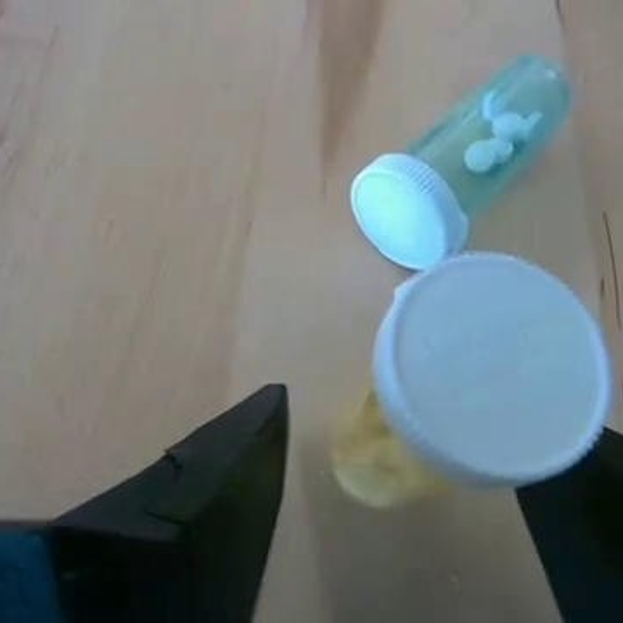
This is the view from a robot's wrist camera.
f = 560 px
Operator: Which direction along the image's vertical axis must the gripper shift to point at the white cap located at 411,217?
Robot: Up
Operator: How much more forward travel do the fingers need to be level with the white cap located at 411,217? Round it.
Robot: 3cm
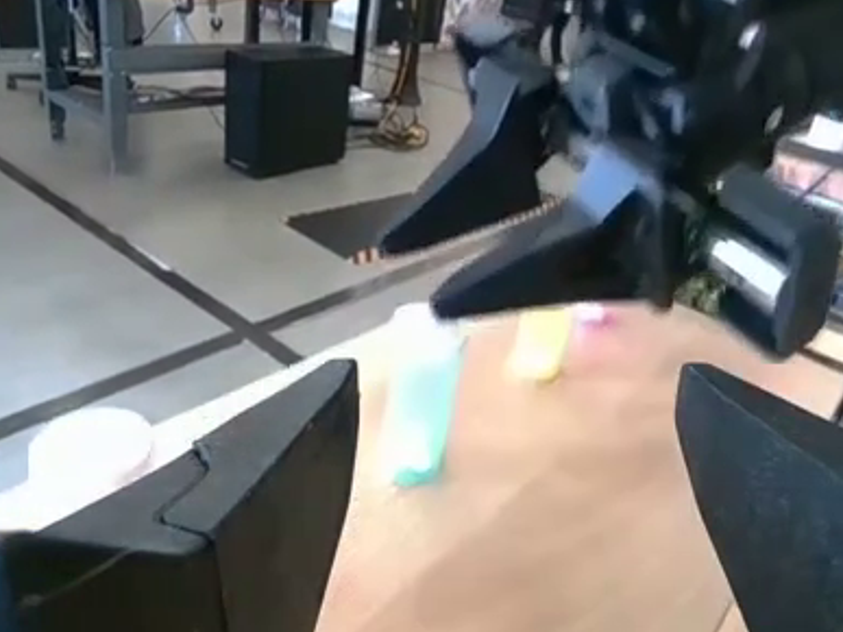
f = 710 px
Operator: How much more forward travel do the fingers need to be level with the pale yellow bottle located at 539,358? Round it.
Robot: 20cm
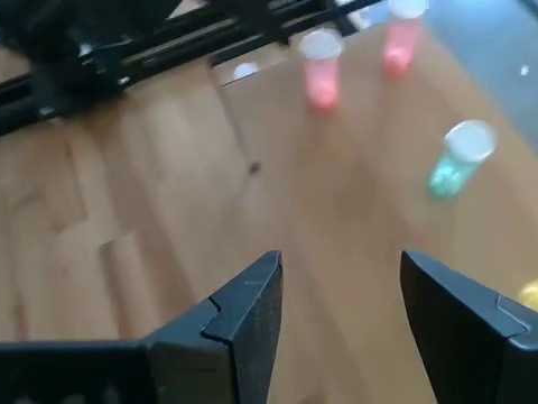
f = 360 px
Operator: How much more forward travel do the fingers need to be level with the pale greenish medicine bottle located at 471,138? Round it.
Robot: 12cm
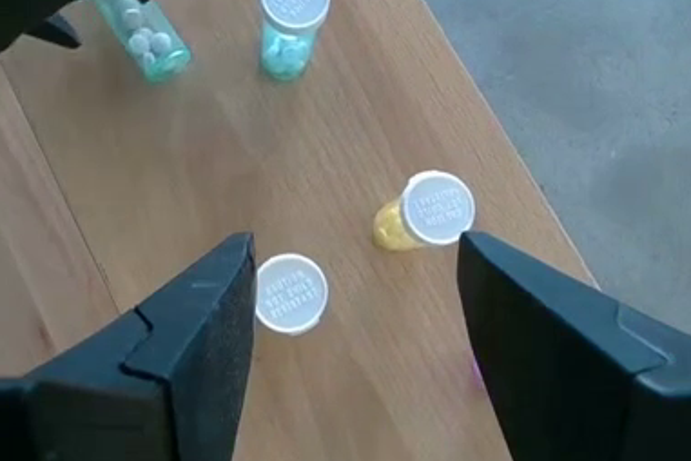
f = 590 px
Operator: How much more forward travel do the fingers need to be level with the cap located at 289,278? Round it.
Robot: 7cm
